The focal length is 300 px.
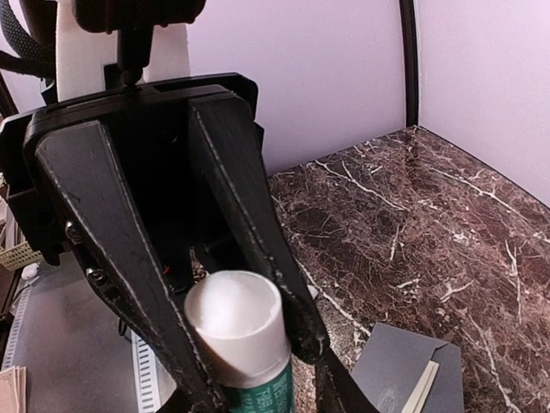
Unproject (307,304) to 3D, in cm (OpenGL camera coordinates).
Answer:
(0.7, -2.2, -6.3)

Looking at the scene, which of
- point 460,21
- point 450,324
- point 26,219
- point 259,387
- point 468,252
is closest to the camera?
point 259,387

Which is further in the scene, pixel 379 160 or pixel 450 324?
pixel 379 160

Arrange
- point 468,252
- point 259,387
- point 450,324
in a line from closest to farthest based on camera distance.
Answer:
point 259,387 < point 450,324 < point 468,252

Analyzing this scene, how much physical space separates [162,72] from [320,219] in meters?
0.500

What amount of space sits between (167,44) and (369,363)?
389 millimetres

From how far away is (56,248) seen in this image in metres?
0.096

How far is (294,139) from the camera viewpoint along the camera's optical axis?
0.761 metres

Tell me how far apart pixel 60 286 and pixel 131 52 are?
0.699 meters

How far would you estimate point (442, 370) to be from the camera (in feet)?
0.974

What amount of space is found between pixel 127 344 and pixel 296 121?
2.052ft

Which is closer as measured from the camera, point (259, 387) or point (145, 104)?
point (259, 387)

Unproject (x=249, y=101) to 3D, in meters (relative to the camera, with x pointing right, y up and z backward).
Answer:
(-0.011, 0.044, -0.119)

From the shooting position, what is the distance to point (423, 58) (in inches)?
27.42

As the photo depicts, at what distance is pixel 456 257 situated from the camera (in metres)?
0.429

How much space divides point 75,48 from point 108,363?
48.8 centimetres

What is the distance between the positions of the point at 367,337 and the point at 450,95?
651mm

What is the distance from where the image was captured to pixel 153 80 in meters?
0.096

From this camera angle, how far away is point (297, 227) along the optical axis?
0.567 meters

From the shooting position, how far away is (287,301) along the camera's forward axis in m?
0.063

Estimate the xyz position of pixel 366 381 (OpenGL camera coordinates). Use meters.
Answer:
(0.115, -0.216, -0.313)

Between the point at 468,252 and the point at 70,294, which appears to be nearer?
the point at 468,252

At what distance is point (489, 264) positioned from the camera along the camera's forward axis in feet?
1.311
